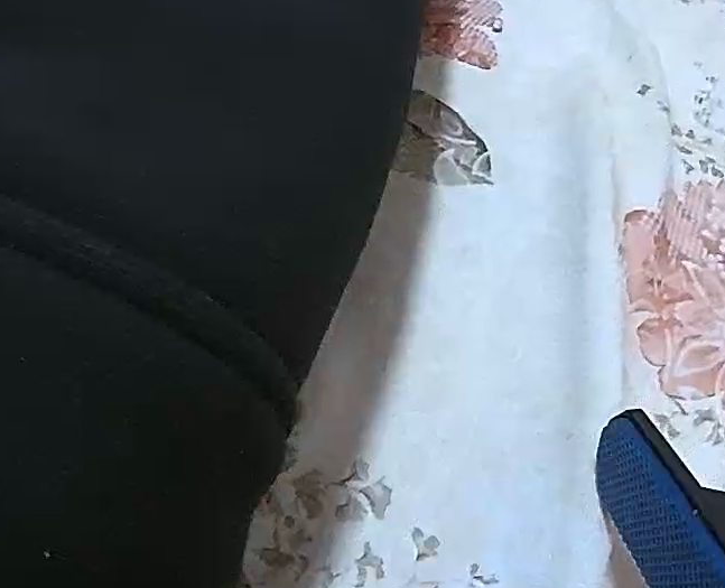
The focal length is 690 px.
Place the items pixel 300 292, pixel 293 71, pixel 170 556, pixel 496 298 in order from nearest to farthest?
pixel 170 556, pixel 300 292, pixel 293 71, pixel 496 298

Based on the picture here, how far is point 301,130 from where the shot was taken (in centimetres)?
11.8

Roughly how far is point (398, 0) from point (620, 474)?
0.119m

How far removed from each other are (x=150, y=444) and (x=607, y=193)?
0.454 ft

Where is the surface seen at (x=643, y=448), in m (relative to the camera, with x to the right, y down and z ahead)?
(0.044, 0.024, 0.099)

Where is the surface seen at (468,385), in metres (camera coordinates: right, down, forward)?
(0.022, 0.019, 0.140)

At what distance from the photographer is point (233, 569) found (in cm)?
8.8

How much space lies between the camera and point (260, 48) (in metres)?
0.124

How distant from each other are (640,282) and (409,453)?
7.1cm

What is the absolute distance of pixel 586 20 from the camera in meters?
0.231

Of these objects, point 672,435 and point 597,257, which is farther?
point 597,257

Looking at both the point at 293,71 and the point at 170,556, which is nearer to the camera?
the point at 170,556

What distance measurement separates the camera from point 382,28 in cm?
14.9

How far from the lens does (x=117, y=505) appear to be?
0.072m

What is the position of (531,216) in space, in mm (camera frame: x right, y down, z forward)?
(42, -19, 168)

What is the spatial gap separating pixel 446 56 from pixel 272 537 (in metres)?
0.155

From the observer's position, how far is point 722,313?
157 mm

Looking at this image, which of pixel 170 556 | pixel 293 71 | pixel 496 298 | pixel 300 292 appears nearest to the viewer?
pixel 170 556

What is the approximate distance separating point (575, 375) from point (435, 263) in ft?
0.135

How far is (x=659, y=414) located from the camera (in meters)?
0.139

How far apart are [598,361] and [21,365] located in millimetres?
114

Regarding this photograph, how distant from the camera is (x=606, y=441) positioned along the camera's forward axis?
0.367 ft

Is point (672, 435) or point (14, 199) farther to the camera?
point (672, 435)
